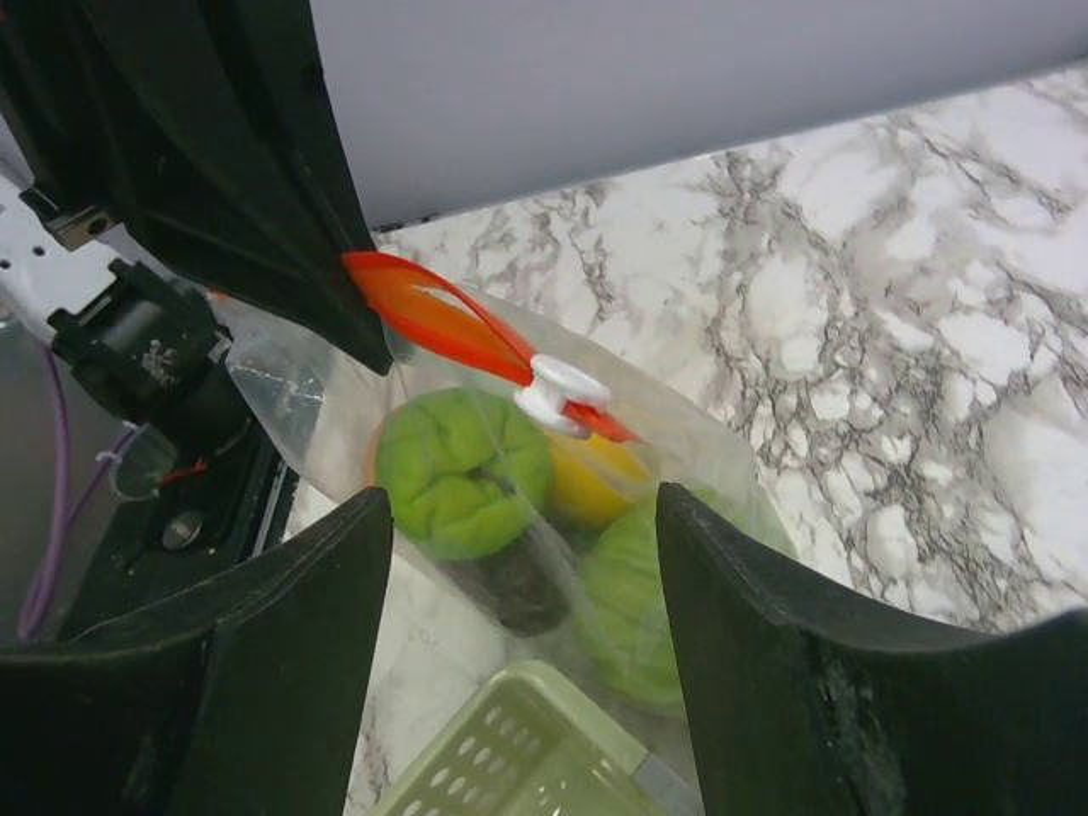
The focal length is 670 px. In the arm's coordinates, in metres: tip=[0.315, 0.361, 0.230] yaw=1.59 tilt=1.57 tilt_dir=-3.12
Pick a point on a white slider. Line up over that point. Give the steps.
White slider: at (561, 383)
Going straight down, the gripper lands at: (646, 740)
Offset right in the image: about 0.013 m, after correcting for the viewing angle (in raw pixels, the point is left of the landing spot)
Offset up in the image: about 0.017 m
Image right, in the arm's axes = (cos(yaw), sin(yaw)) = (cos(1.59), sin(1.59)) = (-0.019, 1.000)
Image up, in the arm's axes = (-sin(yaw), cos(yaw)) = (-1.000, -0.019)
Move = offset right * image right + offset up * image up = 0.013 * (-0.019, 1.000) + 0.017 * (-1.000, -0.019) = (-0.017, 0.013) m
Target = tip + move = (0.315, 0.361) + (-0.017, 0.013) = (0.298, 0.374) m
Distance to move = sqrt((-0.017)^2 + 0.013^2) = 0.021 m
Lined up already (within 0.02 m)? 0.021 >= 0.02, so no
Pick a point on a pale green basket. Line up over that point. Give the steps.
Pale green basket: at (531, 748)
Going straight down, the gripper lands at: (646, 740)
Offset right in the image: about -0.049 m
Offset up in the image: about -0.006 m
Image right, in the arm's axes = (cos(yaw), sin(yaw)) = (cos(1.59), sin(1.59)) = (-0.019, 1.000)
Image up, in the arm's axes = (-sin(yaw), cos(yaw)) = (-1.000, -0.019)
Move = offset right * image right + offset up * image up = -0.049 * (-0.019, 1.000) + (-0.006) * (-1.000, -0.019) = (0.007, -0.049) m
Target = tip + move = (0.315, 0.361) + (0.007, -0.049) = (0.322, 0.312) m
Distance to move = sqrt(0.007^2 + (-0.049)^2) = 0.049 m
Lined up already (within 0.02 m)? 0.049 >= 0.02, so no
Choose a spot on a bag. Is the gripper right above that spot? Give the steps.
Bag: at (466, 454)
Going straight down, the gripper lands at: (646, 740)
Offset right in the image: about -0.026 m
Offset up in the image: about 0.039 m
Image right, in the arm's axes = (cos(yaw), sin(yaw)) = (cos(1.59), sin(1.59)) = (-0.019, 1.000)
Image up, in the arm's axes = (-sin(yaw), cos(yaw)) = (-1.000, -0.019)
Move = offset right * image right + offset up * image up = -0.026 * (-0.019, 1.000) + 0.039 * (-1.000, -0.019) = (-0.039, -0.027) m
Target = tip + move = (0.315, 0.361) + (-0.039, -0.027) = (0.276, 0.334) m
Distance to move = sqrt((-0.039)^2 + (-0.027)^2) = 0.047 m
Lined up (within 0.02 m)? 0.047 >= 0.02, so no
